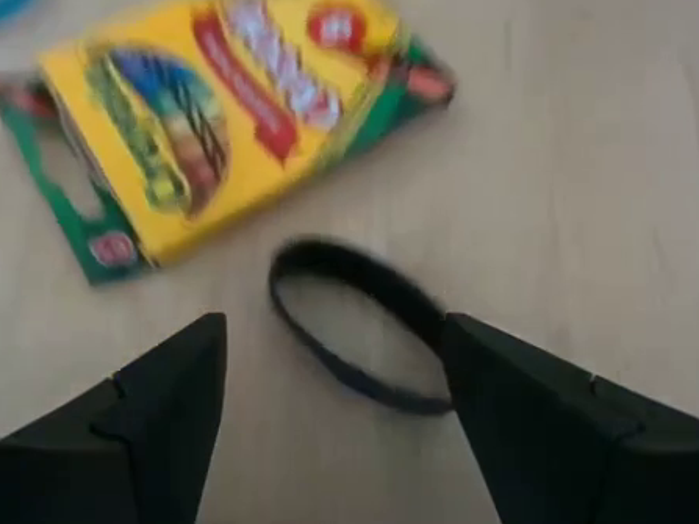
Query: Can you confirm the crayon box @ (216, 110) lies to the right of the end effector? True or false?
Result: false
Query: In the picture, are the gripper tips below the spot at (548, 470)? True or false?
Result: false
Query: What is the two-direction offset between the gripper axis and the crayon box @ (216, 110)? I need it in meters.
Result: left by 0.032 meters and up by 0.042 meters
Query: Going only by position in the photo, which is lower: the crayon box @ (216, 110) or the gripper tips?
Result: the gripper tips
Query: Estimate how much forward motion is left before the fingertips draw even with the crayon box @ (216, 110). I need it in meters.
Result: 0.047 meters
